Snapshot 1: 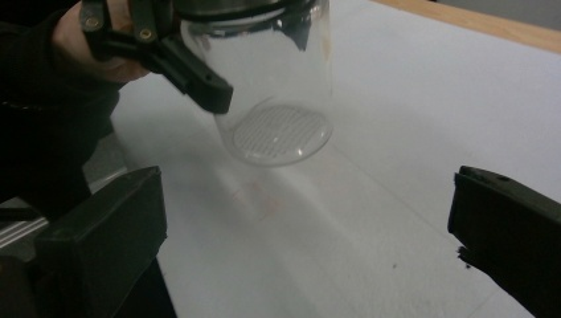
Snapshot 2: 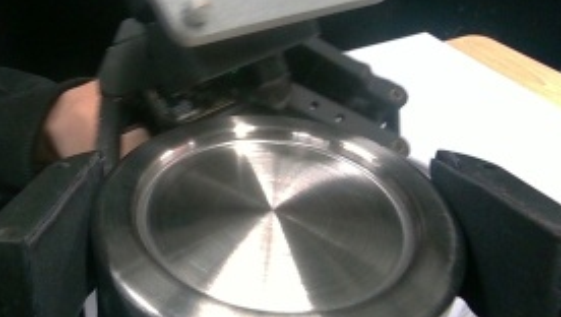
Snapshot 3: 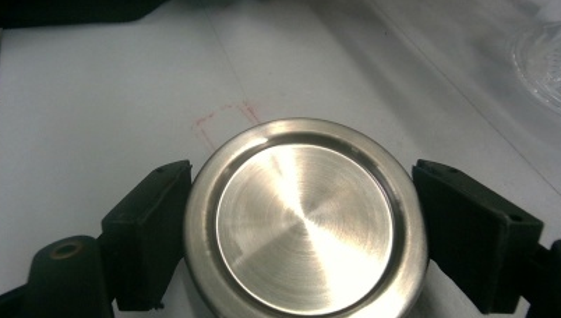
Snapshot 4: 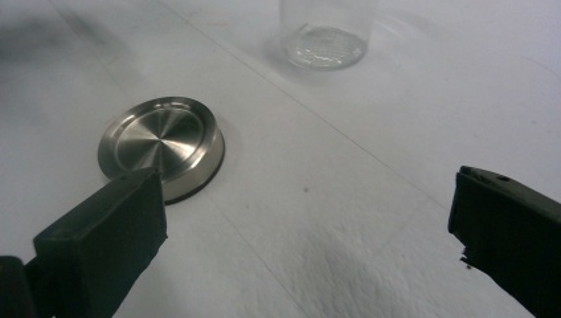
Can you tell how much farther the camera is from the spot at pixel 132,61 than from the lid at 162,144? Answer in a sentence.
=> Compared with the lid at 162,144, the spot at pixel 132,61 is farther from the lens by 8.3 centimetres.
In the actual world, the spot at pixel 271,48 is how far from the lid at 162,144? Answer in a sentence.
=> The 3D distance between the spot at pixel 271,48 and the lid at 162,144 comes to 13.9 centimetres.
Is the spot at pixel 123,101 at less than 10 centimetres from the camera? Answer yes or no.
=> No
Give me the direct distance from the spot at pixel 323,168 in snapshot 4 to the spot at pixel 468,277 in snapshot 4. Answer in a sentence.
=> From the spot at pixel 323,168 in snapshot 4 to the spot at pixel 468,277 in snapshot 4 it is 9.0 centimetres.
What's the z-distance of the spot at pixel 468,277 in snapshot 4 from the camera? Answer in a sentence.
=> The distance from the camera to the spot at pixel 468,277 in snapshot 4 is 13.6 centimetres.
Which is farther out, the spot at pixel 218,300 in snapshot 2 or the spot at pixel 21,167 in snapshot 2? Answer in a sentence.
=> Comparing how far the spot at pixel 218,300 in snapshot 2 and the spot at pixel 21,167 in snapshot 2 are from the camera, the farther is the spot at pixel 21,167 in snapshot 2.
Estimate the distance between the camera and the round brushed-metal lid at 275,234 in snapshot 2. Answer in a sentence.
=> The range from the camera to the round brushed-metal lid at 275,234 in snapshot 2 is 7.9 centimetres.
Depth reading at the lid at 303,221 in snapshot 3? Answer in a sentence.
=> The distance from the camera to the lid at 303,221 in snapshot 3 is 9.0 centimetres.
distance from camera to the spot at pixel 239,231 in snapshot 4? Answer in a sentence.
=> Looking through the camera, the spot at pixel 239,231 in snapshot 4 is about 15.6 centimetres away.
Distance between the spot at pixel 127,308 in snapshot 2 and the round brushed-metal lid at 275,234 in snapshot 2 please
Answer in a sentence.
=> The round brushed-metal lid at 275,234 in snapshot 2 lies at a distance from the spot at pixel 127,308 in snapshot 2 of about 2.8 centimetres.
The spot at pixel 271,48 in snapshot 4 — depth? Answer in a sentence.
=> The z-distance from the camera to the spot at pixel 271,48 in snapshot 4 is 25.6 centimetres.
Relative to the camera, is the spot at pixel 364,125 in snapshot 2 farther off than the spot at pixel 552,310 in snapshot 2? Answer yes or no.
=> Yes
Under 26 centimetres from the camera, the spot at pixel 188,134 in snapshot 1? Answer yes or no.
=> No
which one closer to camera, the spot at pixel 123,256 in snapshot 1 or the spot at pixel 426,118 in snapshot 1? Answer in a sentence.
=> From the camera's viewpoint, the closer of the spot at pixel 123,256 in snapshot 1 and the spot at pixel 426,118 in snapshot 1 is the spot at pixel 123,256 in snapshot 1.
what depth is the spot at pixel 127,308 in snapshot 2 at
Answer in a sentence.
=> Measured from the camera, the spot at pixel 127,308 in snapshot 2 is 6.6 centimetres away.
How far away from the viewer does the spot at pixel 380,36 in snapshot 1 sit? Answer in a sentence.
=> Looking through the camera, the spot at pixel 380,36 in snapshot 1 is about 45.0 centimetres away.
